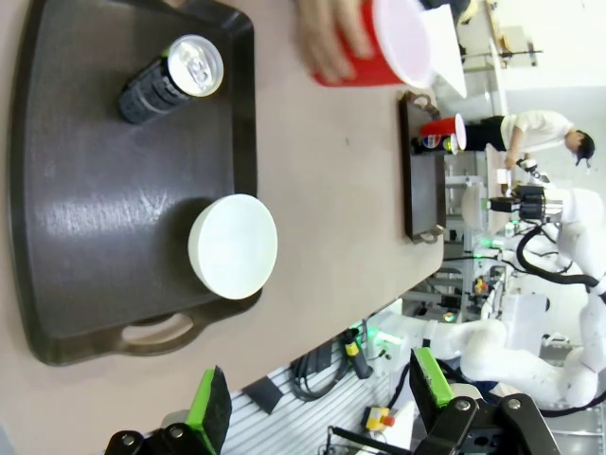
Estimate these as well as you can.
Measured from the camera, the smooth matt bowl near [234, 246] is 14.6 inches away.
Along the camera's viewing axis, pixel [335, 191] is 23.4 inches out.
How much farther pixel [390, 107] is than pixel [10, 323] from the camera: 21.2 inches.
